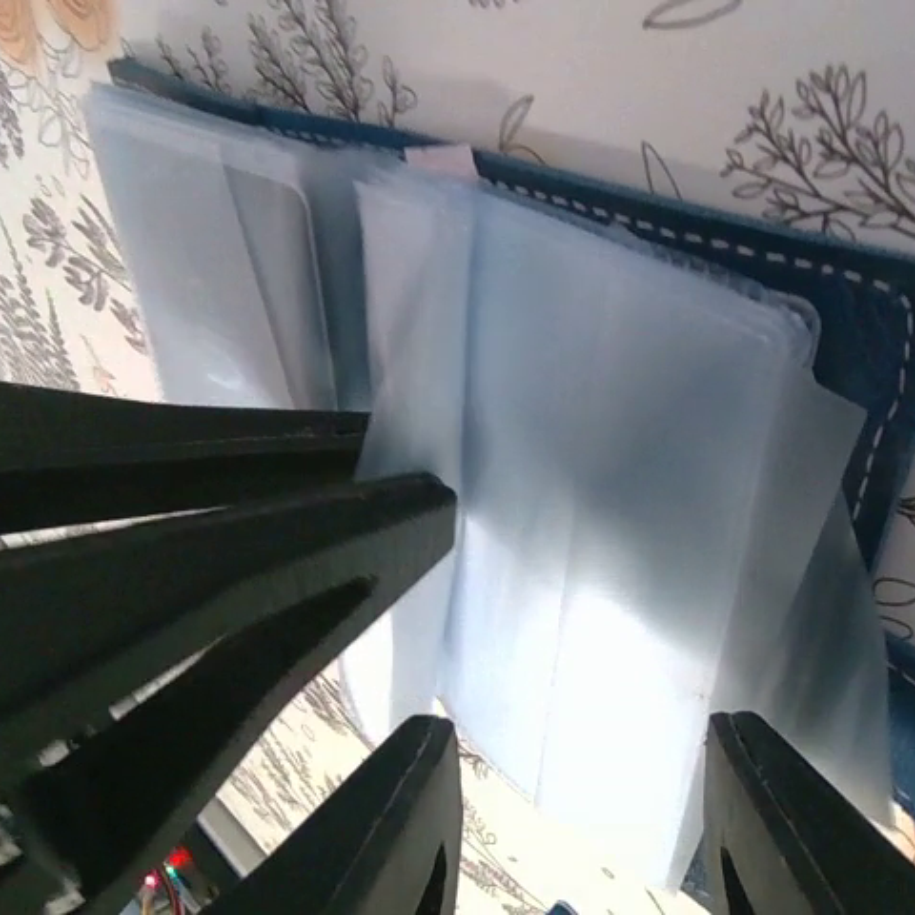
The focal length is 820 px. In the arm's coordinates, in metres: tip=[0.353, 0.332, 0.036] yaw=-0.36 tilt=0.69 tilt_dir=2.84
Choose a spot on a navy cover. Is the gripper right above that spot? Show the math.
Navy cover: pixel (893, 365)
Where the gripper would land: (683, 673)
Error right in the image ~ 0.018 m
Error up in the image ~ 0.045 m
Image right, in the arm's axes = (cos(yaw), sin(yaw)) = (cos(-0.36), sin(-0.36)) = (0.936, -0.352)
Image up, in the arm's axes = (-sin(yaw), cos(yaw)) = (0.352, 0.936)
Move = error right * image right + error up * image up = 0.018 * (0.936, -0.352) + 0.045 * (0.352, 0.936) = (0.033, 0.036) m
New position = tip + move = (0.353, 0.332) + (0.033, 0.036) = (0.386, 0.368) m
Length of the move = sqrt(0.033**2 + 0.036**2) = 0.049 m
Lined up (within 0.02 m)? 0.049 >= 0.02, so no
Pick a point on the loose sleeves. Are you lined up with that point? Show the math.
Loose sleeves: pixel (624, 479)
Where the gripper would land: (683, 673)
Error right in the image ~ -0.010 m
Error up in the image ~ 0.025 m
Image right, in the arm's axes = (cos(yaw), sin(yaw)) = (cos(-0.36), sin(-0.36)) = (0.936, -0.352)
Image up, in the arm's axes = (-sin(yaw), cos(yaw)) = (0.352, 0.936)
Move = error right * image right + error up * image up = -0.010 * (0.936, -0.352) + 0.025 * (0.352, 0.936) = (-0.001, 0.027) m
New position = tip + move = (0.353, 0.332) + (-0.001, 0.027) = (0.352, 0.359) m
Length of the move = sqrt((-0.001)**2 + 0.027**2) = 0.027 m
Lined up (within 0.02 m)? 0.027 >= 0.02, so no
